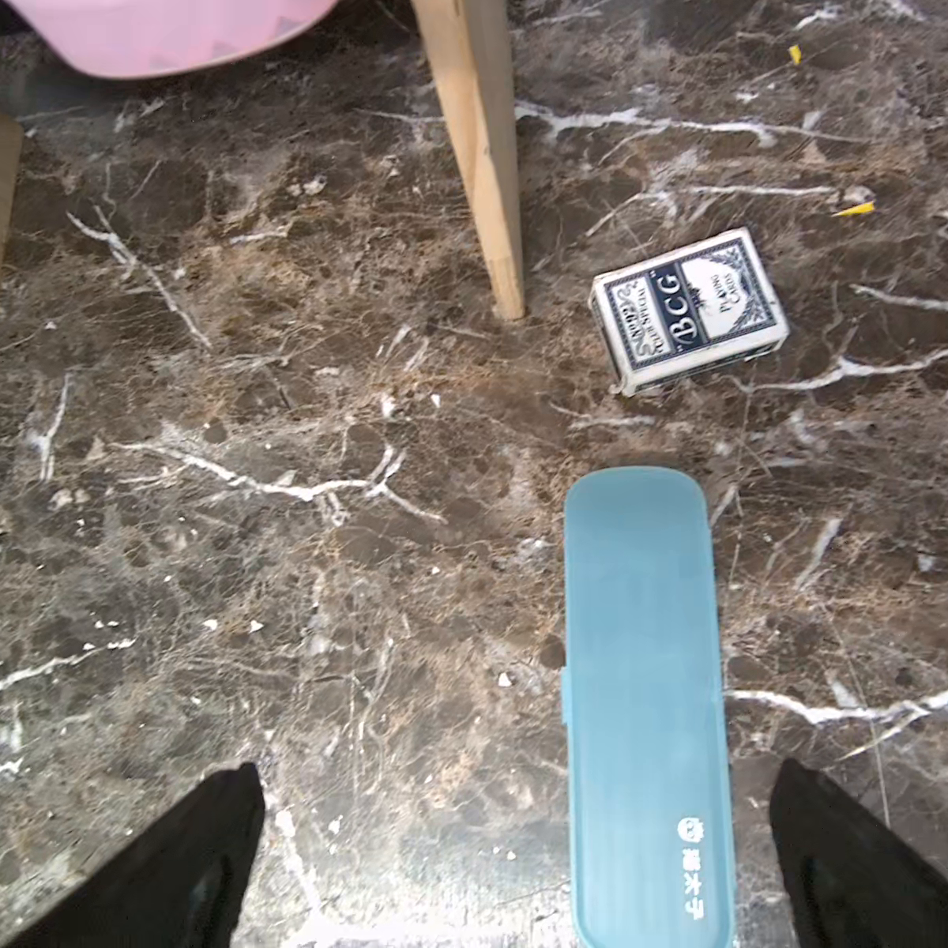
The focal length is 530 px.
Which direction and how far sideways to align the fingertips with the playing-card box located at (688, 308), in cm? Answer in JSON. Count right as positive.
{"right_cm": 9.7}
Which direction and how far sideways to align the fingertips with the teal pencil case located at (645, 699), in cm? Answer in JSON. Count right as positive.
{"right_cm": 6.5}
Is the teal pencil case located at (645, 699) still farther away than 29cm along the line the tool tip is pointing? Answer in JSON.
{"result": false}
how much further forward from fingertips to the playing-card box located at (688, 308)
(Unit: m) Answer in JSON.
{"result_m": 0.243}
